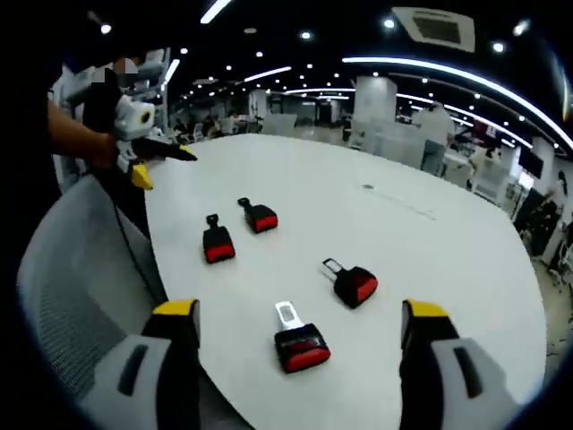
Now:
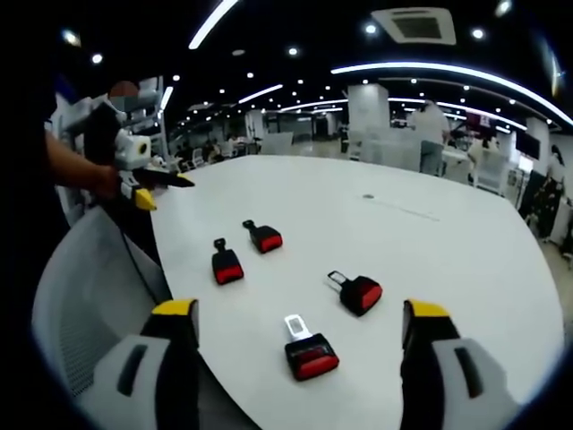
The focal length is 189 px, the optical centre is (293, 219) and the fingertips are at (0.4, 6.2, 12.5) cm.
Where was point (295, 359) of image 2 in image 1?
[285, 350]
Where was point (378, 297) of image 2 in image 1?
[373, 290]
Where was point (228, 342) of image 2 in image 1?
[216, 327]
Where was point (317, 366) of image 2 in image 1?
[308, 359]
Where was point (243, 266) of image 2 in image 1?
[235, 245]
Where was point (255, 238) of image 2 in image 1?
[250, 217]
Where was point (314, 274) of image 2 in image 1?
[309, 260]
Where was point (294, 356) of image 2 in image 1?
[284, 347]
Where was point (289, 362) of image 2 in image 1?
[278, 352]
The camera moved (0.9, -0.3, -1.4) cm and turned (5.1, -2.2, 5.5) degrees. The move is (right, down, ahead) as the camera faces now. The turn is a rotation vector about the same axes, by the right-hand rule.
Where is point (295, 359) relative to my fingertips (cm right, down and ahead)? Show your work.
Match in image 1: (285, 350)
Lens distortion: too large to triangulate
Estimated depth ≈ 15.6 cm
Right of the camera ≈ 0.1 cm
Down from the camera ≈ 14.5 cm
Offset = (right, down, depth) - fingertips = (0.1, 14.5, 15.6) - (0.4, 6.2, 12.5) = (-0.3, 8.3, 3.1) cm
Would closing now pinch that exact spot? no
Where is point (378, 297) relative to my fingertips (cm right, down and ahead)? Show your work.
Match in image 1: (373, 290)
Lens distortion: too large to triangulate
Estimated depth ≈ 22.8 cm
Right of the camera ≈ 11.7 cm
Down from the camera ≈ 10.9 cm
Offset = (right, down, depth) - fingertips = (11.7, 10.9, 22.8) - (0.4, 6.2, 12.5) = (11.3, 4.7, 10.3) cm
Would closing now pinch that exact spot? no
